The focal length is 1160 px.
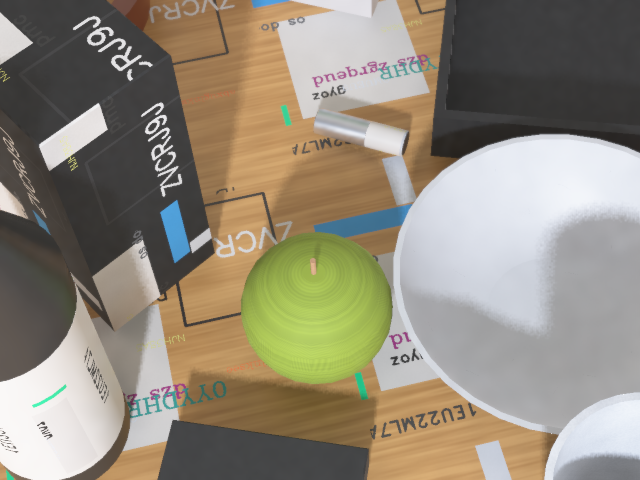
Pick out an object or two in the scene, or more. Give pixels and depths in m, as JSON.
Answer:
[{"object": "bowl", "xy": [527, 277], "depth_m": 0.576}]

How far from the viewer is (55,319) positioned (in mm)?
428

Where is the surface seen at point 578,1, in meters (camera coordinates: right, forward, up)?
(0.149, 0.673, 0.138)

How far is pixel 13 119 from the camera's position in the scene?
17.74 inches

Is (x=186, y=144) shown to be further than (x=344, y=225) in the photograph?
No

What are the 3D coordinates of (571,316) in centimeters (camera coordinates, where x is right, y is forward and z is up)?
(12.2, 56.4, -3.7)

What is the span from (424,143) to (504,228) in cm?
7.3

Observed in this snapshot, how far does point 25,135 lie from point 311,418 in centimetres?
19.2

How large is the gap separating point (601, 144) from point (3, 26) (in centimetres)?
28.4

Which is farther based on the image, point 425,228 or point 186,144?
point 425,228

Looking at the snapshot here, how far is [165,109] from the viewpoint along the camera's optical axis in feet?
1.594

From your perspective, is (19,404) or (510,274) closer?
(19,404)

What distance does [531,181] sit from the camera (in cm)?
58.0

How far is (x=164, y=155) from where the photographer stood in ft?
1.662

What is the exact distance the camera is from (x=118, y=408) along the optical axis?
52.2 cm

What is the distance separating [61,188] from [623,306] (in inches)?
10.82

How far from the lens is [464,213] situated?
57.4 cm

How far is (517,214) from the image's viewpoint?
22.99 inches
